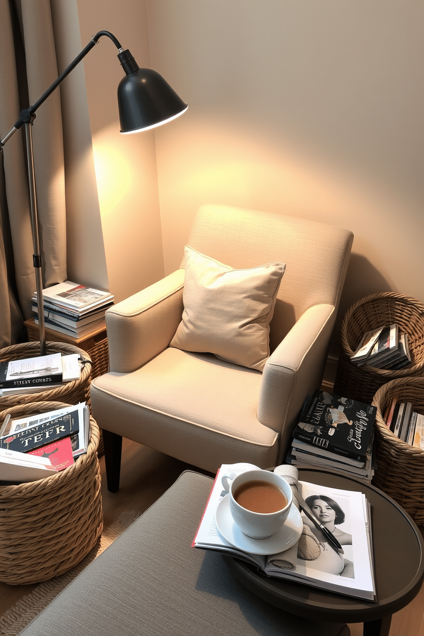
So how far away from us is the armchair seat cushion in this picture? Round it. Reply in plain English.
2.1 m or so.
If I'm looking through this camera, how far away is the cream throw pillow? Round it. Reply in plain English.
Estimated at 2.3 m.
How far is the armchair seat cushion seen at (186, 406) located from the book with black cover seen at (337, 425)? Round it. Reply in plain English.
~0.4 m
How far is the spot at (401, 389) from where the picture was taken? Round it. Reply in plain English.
2.3 m.
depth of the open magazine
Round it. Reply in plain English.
1.4 m, roughly.
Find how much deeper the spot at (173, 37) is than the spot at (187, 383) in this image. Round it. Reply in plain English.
The gap is 0.4 m.
